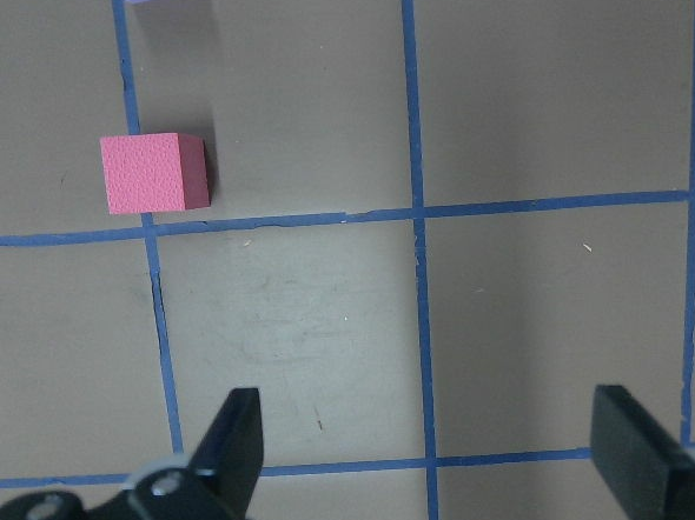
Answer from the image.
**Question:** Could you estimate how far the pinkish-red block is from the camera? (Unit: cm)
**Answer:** 42.0cm

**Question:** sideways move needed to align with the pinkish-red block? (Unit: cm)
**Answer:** left 19.4cm

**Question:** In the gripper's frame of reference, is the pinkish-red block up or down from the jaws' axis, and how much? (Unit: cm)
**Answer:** up 5.3cm

